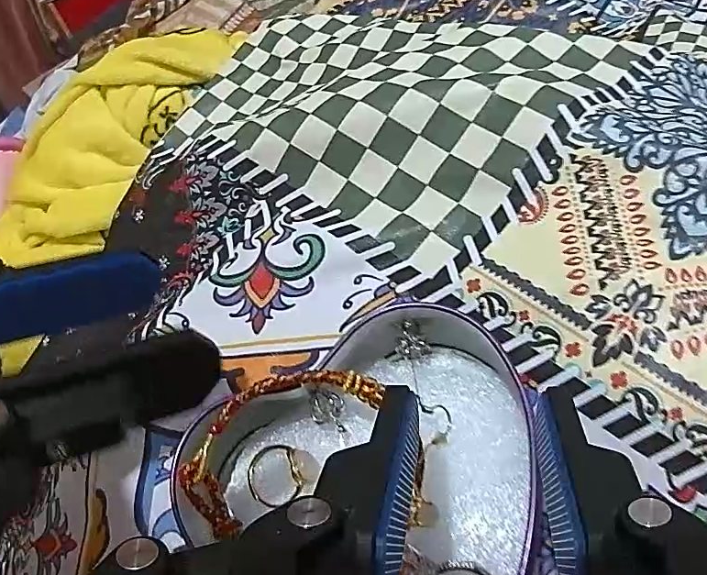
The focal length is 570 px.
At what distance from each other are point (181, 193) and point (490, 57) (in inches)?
5.85

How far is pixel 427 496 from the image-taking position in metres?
0.14

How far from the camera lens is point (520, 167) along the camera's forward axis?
19.3 cm

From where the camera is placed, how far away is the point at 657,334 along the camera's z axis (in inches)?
5.80

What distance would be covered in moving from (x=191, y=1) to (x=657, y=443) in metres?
0.87

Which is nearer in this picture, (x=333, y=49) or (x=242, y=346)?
(x=242, y=346)

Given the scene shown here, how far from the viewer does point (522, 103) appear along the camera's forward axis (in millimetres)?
196

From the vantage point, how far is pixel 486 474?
0.453 feet

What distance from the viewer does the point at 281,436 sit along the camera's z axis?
160 mm

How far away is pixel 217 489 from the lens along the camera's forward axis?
5.76 inches

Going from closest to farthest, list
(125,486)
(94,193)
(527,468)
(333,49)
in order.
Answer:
(527,468)
(125,486)
(333,49)
(94,193)

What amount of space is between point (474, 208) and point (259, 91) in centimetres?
18.7

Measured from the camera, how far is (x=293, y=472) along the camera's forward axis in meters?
0.15

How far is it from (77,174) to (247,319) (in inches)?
11.68

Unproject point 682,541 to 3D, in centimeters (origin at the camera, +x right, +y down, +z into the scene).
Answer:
(4.4, 3.6, 6.3)

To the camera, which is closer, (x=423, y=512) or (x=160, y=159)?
(x=423, y=512)

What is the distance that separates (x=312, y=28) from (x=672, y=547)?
1.141ft

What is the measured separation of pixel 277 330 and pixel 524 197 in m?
0.10

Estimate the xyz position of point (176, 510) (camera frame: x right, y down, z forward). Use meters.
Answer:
(-0.050, 0.060, 0.142)

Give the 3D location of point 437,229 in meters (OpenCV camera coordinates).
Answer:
(0.030, -0.021, 0.202)

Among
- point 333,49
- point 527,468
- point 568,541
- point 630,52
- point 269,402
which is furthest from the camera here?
point 333,49

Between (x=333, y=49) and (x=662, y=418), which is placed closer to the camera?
(x=662, y=418)

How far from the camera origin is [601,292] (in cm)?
16.2
